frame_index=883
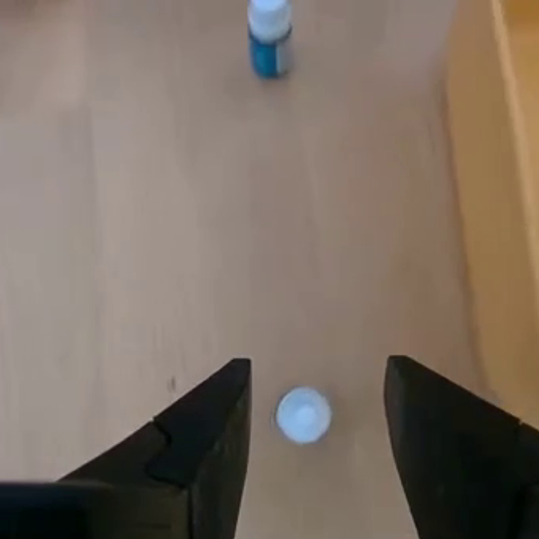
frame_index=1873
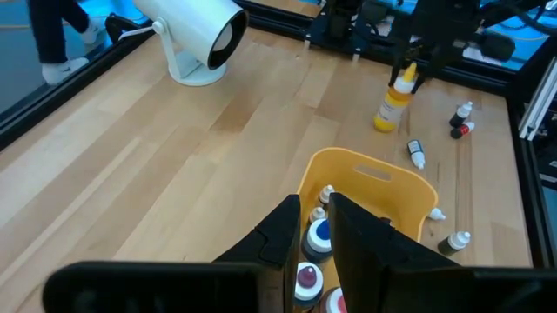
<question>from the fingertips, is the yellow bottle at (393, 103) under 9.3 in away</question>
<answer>No.</answer>
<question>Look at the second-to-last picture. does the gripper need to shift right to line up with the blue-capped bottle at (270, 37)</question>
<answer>No.</answer>
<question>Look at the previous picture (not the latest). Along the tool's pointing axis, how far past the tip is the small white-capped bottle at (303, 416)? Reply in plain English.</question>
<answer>Along the tool axis, the small white-capped bottle at (303, 416) sits beyond the tool tip by 1.7 in.</answer>
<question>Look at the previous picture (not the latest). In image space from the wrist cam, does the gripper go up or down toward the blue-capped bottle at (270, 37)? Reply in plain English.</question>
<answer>To point straight at the blue-capped bottle at (270, 37), the robot's hand shifts in its camera picture up.</answer>
